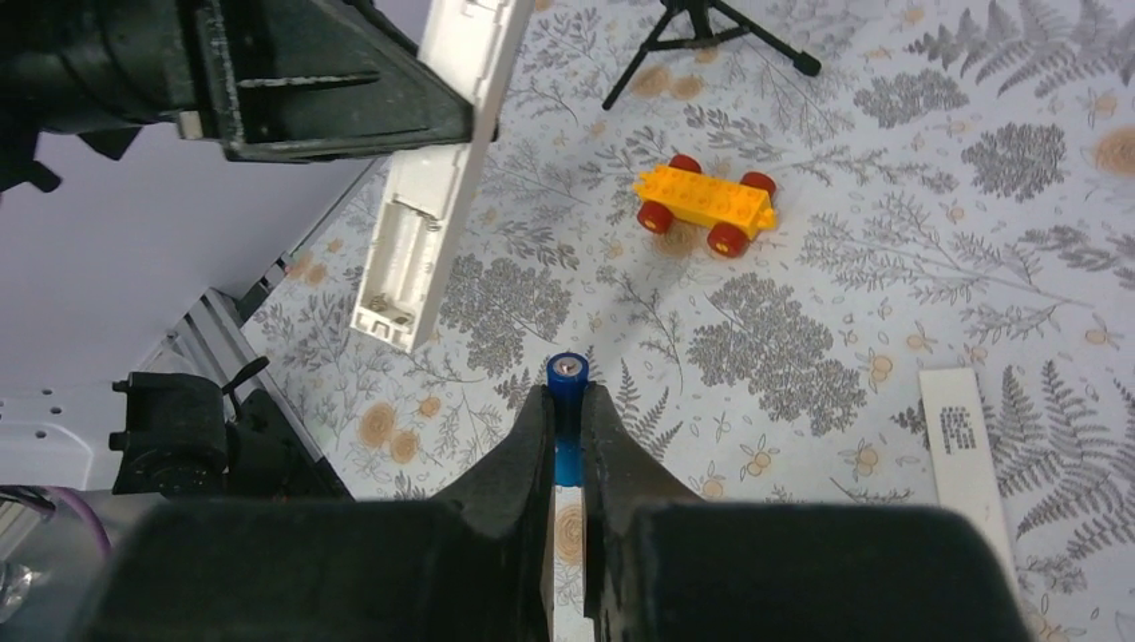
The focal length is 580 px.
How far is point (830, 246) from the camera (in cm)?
40.8
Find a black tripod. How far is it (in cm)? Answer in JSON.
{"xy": [664, 46], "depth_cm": 52.0}
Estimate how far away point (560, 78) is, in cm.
60.6
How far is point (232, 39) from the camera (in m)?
0.195
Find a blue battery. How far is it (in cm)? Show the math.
Pixel: (565, 364)
Edges: (567, 353), (567, 486)
Span in pixels = 486 − 353 = 133 px
Real span ≈ 3.4 cm
Distance = focal length × real span ÷ span in pixels = 580 × 3.4 ÷ 133 = 14.8 cm
